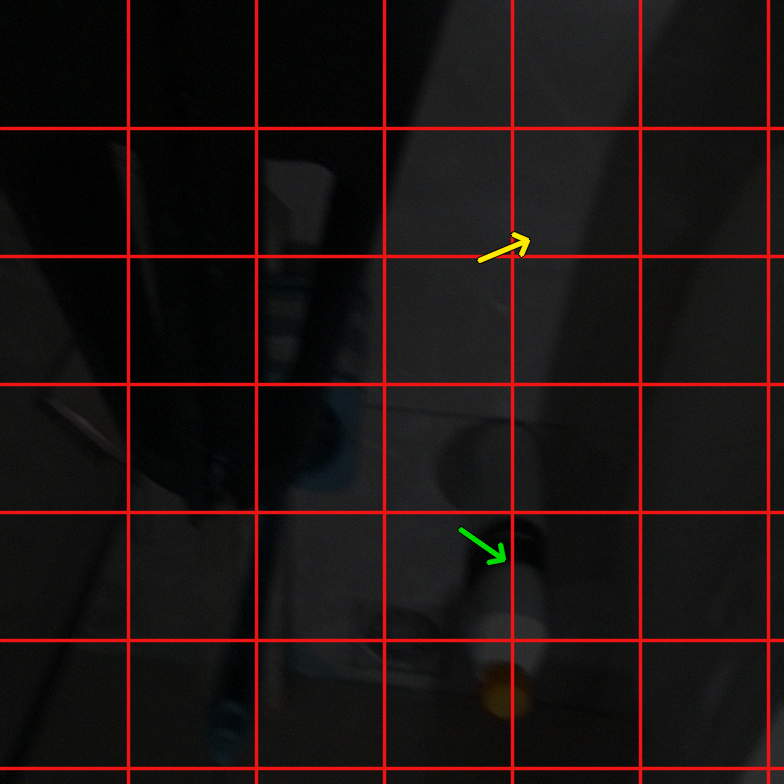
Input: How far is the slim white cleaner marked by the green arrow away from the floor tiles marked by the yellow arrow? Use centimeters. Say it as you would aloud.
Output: twenty-four centimetres
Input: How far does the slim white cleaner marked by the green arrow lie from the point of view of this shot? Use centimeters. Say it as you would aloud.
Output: seventy-nine centimetres
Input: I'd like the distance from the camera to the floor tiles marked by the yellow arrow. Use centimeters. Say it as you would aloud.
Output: eighty-one centimetres
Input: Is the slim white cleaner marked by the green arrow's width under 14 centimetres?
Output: yes
